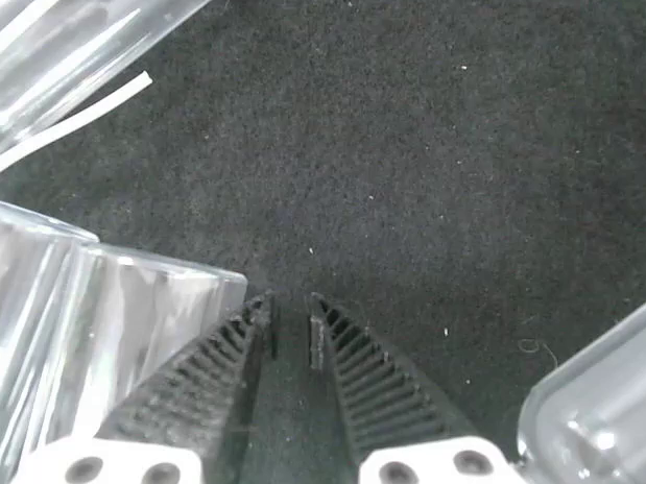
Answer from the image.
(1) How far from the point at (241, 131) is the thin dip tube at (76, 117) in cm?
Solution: about 5.2 cm
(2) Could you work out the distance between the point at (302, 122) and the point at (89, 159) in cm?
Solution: about 6.7 cm
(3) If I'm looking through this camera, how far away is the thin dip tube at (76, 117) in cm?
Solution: about 14.8 cm
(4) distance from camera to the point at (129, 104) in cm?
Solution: about 14.8 cm
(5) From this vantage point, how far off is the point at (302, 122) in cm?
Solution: about 14.6 cm
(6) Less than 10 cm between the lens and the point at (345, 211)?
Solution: no
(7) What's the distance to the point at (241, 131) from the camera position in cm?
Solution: about 14.6 cm
